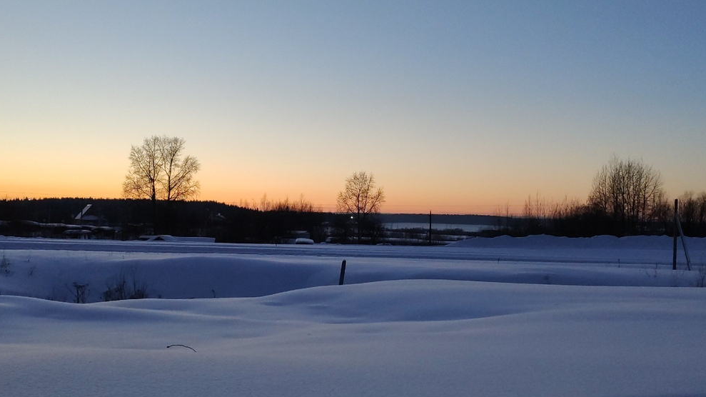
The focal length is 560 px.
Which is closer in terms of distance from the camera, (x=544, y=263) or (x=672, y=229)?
(x=544, y=263)

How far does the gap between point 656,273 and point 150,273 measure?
14775 mm

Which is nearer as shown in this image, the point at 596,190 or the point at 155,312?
the point at 155,312

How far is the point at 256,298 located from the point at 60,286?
360 inches

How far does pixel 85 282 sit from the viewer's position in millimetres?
15704

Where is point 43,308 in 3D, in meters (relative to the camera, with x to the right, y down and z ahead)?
(-3.56, 1.26, 6.38)

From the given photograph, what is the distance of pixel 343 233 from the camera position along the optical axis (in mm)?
47438

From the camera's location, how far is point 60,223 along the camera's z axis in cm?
6793

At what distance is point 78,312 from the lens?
20.9 ft

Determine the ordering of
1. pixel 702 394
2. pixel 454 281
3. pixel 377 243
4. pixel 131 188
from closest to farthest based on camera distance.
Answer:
pixel 702 394
pixel 454 281
pixel 377 243
pixel 131 188

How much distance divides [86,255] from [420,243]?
26.1 m

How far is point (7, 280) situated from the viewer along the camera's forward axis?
1483 cm

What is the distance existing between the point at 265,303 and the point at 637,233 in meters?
45.2

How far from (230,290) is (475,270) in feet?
24.2

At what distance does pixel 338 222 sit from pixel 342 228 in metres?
0.87

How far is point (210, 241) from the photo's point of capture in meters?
35.8

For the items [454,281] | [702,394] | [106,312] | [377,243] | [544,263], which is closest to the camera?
[702,394]

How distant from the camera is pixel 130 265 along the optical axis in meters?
16.8

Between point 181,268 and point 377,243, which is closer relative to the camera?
point 181,268

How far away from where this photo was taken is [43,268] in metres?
16.4

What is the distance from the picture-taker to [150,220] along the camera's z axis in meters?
52.1

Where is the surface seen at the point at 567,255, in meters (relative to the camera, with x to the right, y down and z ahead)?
(10.00, 2.66, 26.22)

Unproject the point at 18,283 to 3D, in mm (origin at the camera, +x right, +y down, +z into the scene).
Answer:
(-8964, 2273, 14878)
